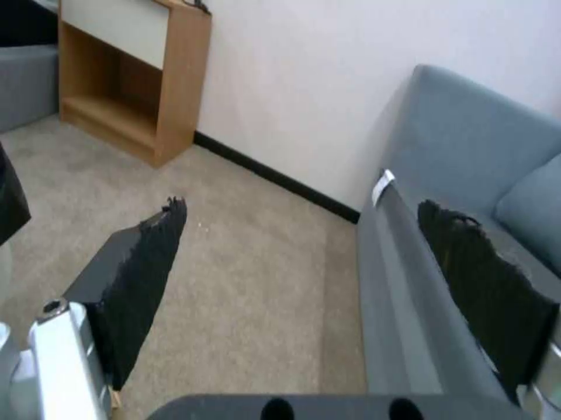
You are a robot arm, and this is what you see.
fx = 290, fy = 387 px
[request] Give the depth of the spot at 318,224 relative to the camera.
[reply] 119.7cm
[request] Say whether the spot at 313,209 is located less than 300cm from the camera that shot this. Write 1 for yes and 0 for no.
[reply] 1
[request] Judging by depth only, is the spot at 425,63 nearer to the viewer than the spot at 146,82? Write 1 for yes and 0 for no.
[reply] 1
